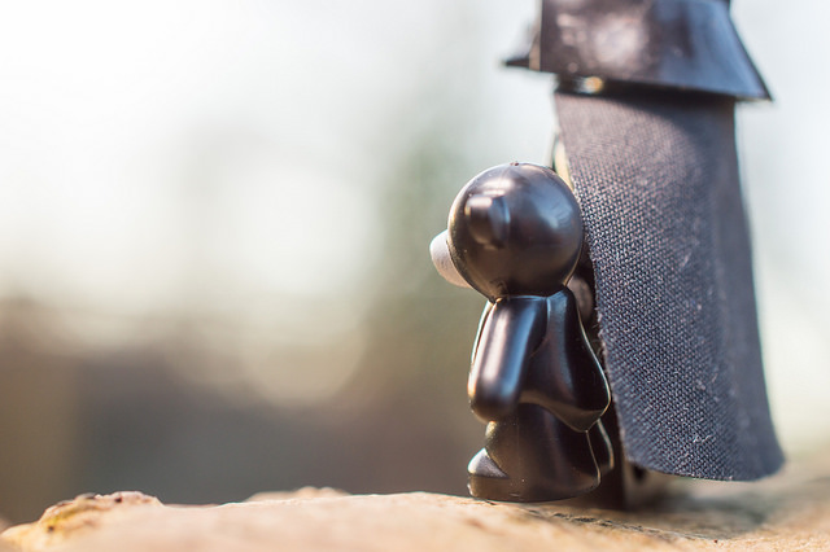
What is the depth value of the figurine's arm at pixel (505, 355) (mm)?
76 mm
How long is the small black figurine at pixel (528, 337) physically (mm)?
23 mm
